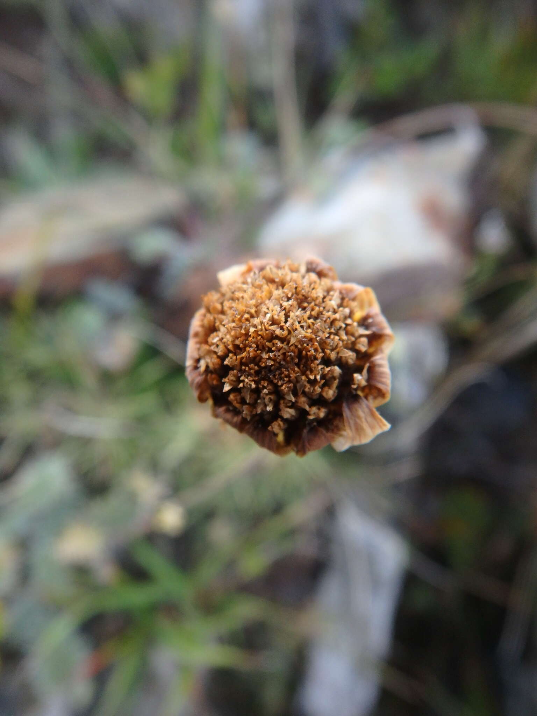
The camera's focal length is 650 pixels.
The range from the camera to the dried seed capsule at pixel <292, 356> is 5 centimeters.
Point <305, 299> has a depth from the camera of 5 centimeters.
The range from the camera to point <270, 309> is 5 centimeters.
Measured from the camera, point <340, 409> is 6 centimeters away.
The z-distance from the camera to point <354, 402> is 6 centimeters.
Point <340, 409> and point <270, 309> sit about 1 centimeter from each other.
